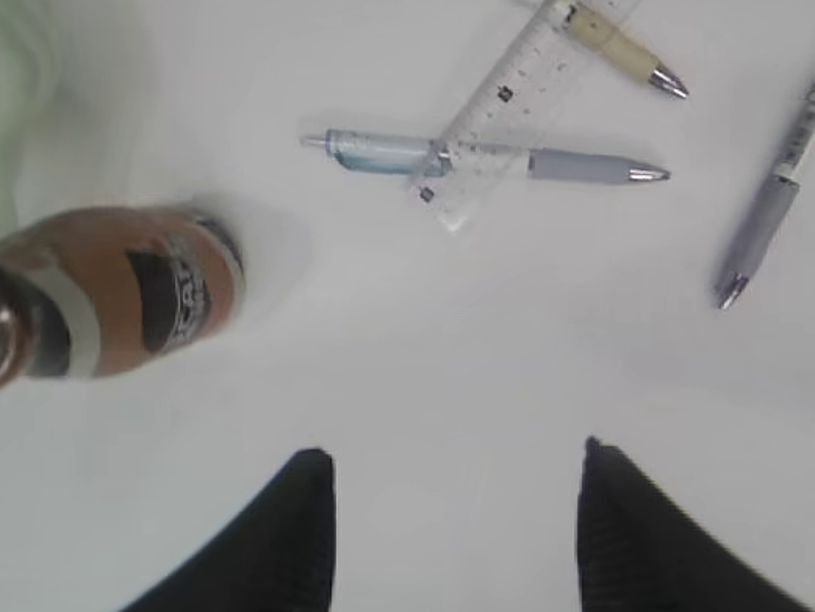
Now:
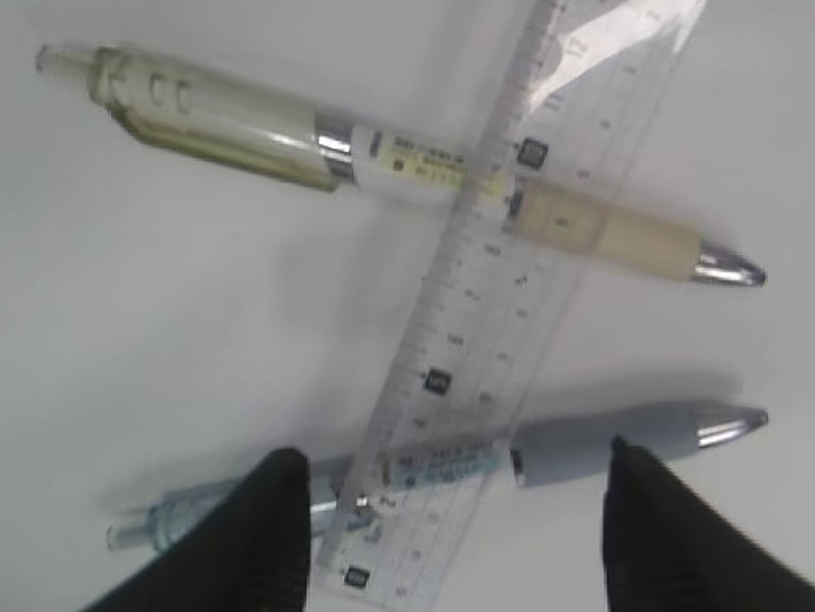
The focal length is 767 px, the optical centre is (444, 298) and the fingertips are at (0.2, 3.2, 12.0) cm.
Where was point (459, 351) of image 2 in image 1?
[521, 80]
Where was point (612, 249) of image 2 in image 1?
[612, 51]
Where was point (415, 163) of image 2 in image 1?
out of view
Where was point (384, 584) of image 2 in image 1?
[440, 203]
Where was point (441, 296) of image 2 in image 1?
[522, 47]
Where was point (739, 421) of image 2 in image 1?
[654, 172]
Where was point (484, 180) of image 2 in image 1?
out of view
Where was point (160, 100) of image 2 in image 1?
out of view
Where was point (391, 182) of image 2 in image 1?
out of view
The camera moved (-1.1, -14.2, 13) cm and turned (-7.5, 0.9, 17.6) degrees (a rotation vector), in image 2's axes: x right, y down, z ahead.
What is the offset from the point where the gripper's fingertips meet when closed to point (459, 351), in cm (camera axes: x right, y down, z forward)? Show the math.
Match in image 1: (521, 80)
Lens distortion: small
Without the rotation = (521, 80) rotated by (7.5, -0.9, -17.6) degrees = (424, -44)
Shift in y = -44 - 351 = -395 px
Pixels from centre = -44 - 298 = -342 px
Depth = (focal length * move down - pixels from centre * move ahead) / shift = (767 * (-14.2) - (-342) * 13) / (-395) = (-10891.4 - (-4446)) / (-395) = -6445.4 / (-395) = 16.3 cm
Right of the camera = (x - centre x) * depth / focal length = (459 - 444) * 16.3 / 767 = 0.3 cm
Down from the camera = (y - centre y) * depth / focal length = (351 - 298) * 16.3 / 767 = 1.1 cm
Offset = (right, down, depth) - fingertips = (0.3, 1.1, 16.3) - (0.2, 3.2, 12.0) = (0.1, -2.1, 4.3) cm
Would the fingertips close on that exact spot? no
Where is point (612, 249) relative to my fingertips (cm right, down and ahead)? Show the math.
Match in image 1: (612, 51)
Lens distortion: small
Without the rotation = (612, 51) rotated by (7.5, -0.9, -17.6) degrees = (506, -104)
Shift in y = -104 - 249 = -353 px
Pixels from centre = -104 - 298 = -402 px
Depth = (focal length * move down - pixels from centre * move ahead) / shift = (767 * (-14.2) - (-402) * 13) / (-353) = (-10891.4 - (-5226)) / (-353) = -5665.4 / (-353) = 16.0 cm
Right of the camera = (x - centre x) * depth / focal length = (612 - 444) * 16.0 / 767 = 3.5 cm
Down from the camera = (y - centre y) * depth / focal length = (249 - 298) * 16.0 / 767 = -1.0 cm
Offset = (right, down, depth) - fingertips = (3.5, -1.0, 16.0) - (0.2, 3.2, 12.0) = (3.3, -4.2, 4.0) cm
Would the fingertips close on that exact spot? no
